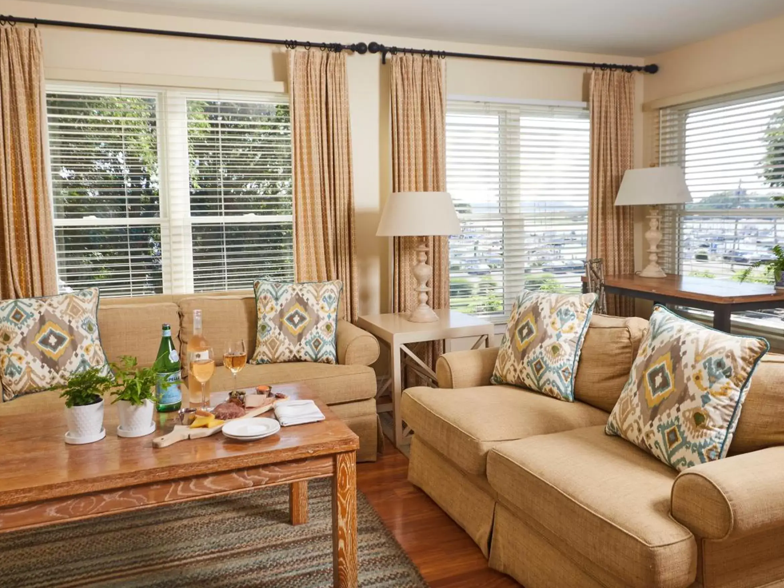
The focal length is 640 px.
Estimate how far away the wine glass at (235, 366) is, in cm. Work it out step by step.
Opposite edges: (245, 345), (232, 389)
Real size ≈ 16.3 cm
Size in pixels = √((245 − 232)² + (389 − 345)²) = 46 px
Depth = focal length × real size / size in pixels = 640 × 16.3 / 46 = 226.8 cm
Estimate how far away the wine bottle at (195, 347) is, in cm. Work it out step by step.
Opposite edges: (198, 309), (198, 404)
Real size ≈ 32.8 cm
Size in pixels = 404 − 309 = 95 px
Depth = focal length × real size / size in pixels = 640 × 32.8 / 95 = 221.0 cm
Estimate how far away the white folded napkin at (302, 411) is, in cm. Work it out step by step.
Opposite edges: (274, 415), (319, 408)
Real size ≈ 16.1 cm
Size in pixels = √((319 − 274)² + (415 − 408)²) = 46 px
Depth = focal length × real size / size in pixels = 640 × 16.1 / 46 = 224.0 cm
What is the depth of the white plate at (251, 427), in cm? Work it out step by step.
Opposite edges: (221, 431), (280, 426)
Real size ≈ 19.2 cm
Size in pixels = √((280 − 221)² + (431 − 426)²) = 59 px
Depth = focal length × real size / size in pixels = 640 × 19.2 / 59 = 208.3 cm
